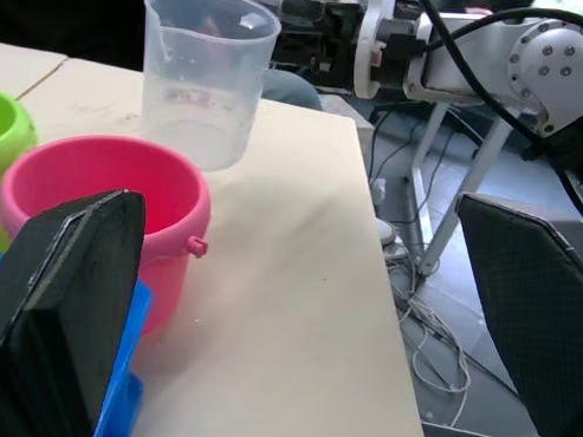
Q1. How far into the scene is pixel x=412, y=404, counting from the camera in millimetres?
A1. 296 millimetres

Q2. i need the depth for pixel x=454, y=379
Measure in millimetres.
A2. 1198 millimetres

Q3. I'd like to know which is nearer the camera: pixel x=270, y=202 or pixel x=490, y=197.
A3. Pixel x=490, y=197

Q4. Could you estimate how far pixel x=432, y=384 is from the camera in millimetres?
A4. 1172 millimetres

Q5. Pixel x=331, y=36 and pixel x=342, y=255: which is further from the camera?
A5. Pixel x=342, y=255

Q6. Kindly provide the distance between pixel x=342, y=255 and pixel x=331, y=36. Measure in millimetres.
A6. 175 millimetres

